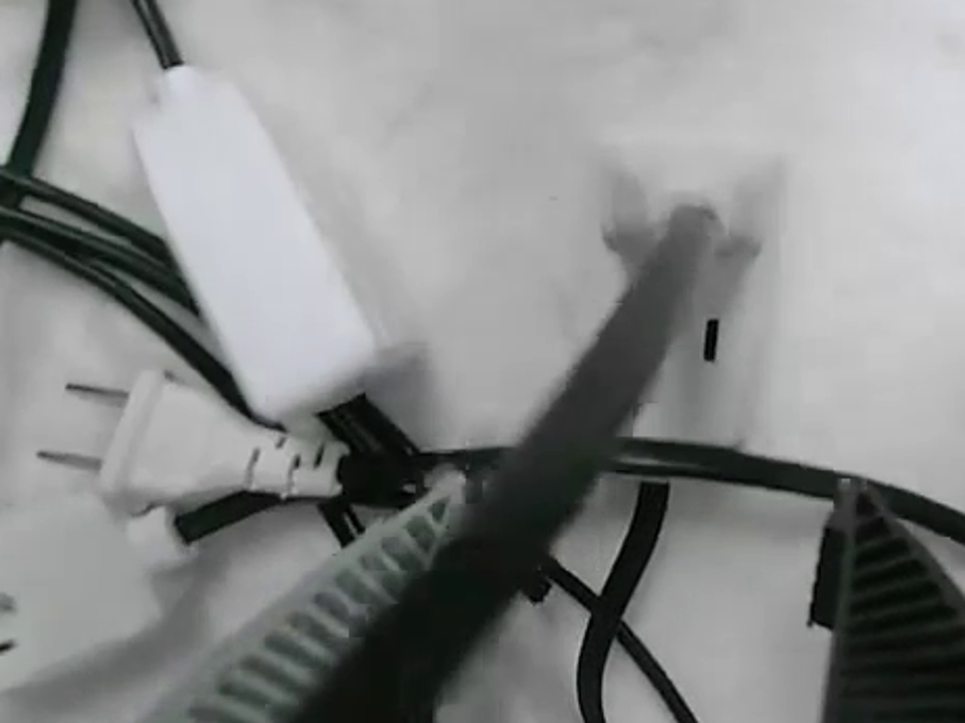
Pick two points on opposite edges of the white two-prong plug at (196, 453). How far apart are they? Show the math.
True span ≈ 2.2 cm
Opposite edges: (176, 511), (216, 397)
Span in the image = √((216 − 176)² + (511 − 397)²) = 121 px
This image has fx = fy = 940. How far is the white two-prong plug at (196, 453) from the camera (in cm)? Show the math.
Depth = focal length × true span / span in the image = 940 × 2.2 / 121 = 17.1 cm
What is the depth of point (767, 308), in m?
0.16
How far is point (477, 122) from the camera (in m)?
0.16
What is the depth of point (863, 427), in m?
0.16
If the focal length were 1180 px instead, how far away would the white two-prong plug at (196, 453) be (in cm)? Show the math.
Depth = focal length × true span / span in the image = 1180 × 2.2 / 121 = 21.5 cm
